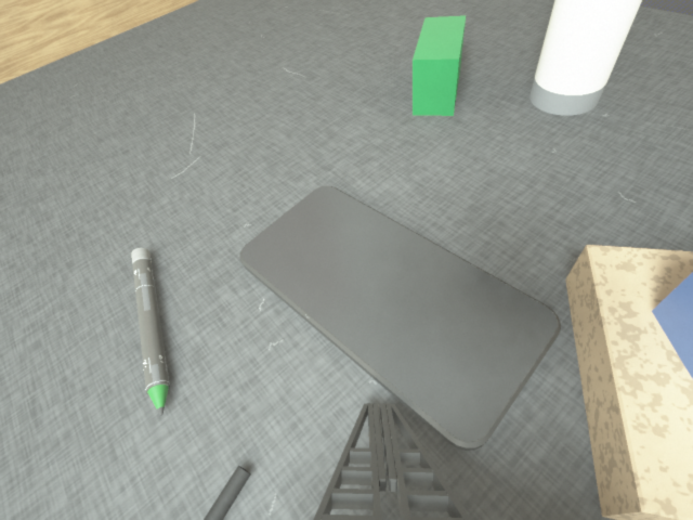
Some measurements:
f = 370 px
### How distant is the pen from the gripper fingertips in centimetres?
12.0

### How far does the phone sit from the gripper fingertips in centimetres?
4.6

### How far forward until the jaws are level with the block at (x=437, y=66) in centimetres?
12.5

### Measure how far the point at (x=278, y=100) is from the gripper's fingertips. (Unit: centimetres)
27.4

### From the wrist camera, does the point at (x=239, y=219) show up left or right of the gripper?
left

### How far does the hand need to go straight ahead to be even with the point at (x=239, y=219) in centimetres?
9.8

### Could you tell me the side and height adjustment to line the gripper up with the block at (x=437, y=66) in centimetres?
right: 4.5; up: 17.5

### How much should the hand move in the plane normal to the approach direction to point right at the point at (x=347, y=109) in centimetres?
left: 1.8; up: 15.9

